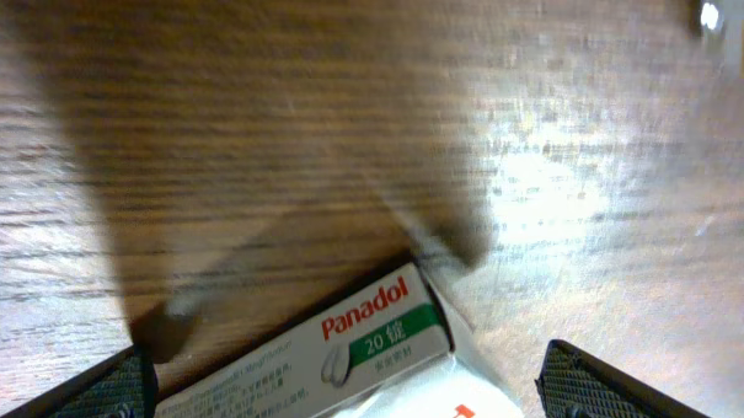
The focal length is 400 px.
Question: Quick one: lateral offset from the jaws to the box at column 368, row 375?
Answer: Probably 0.4 centimeters to the right.

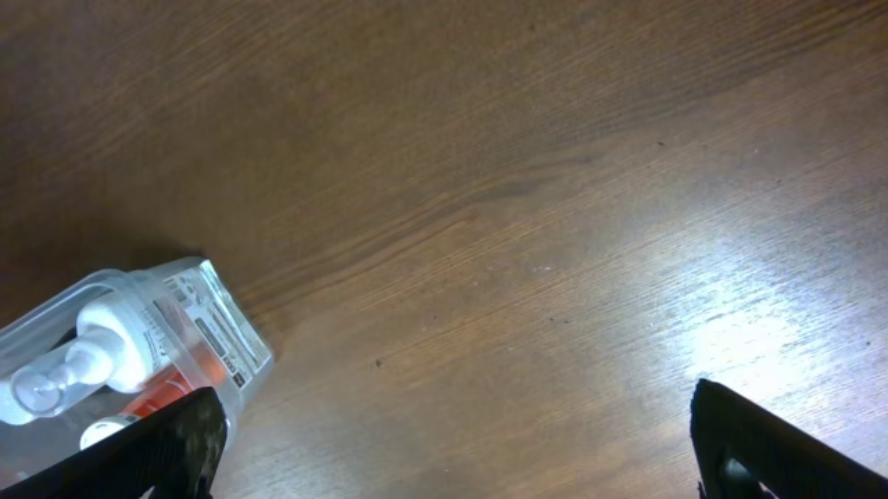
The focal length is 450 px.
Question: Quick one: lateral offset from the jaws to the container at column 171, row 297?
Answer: Probably 17.4 centimeters to the left.

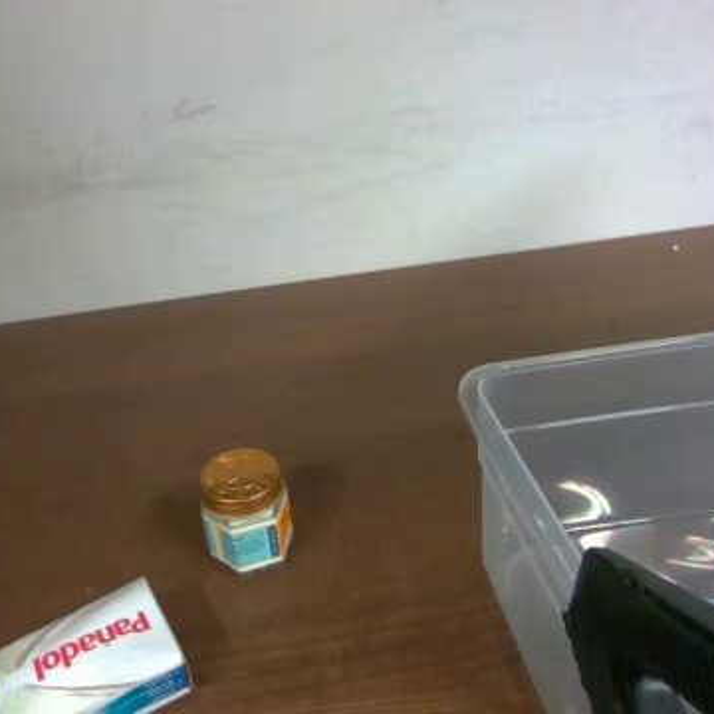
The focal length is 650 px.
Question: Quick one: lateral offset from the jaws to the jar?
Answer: Probably 0.7 centimeters to the left.

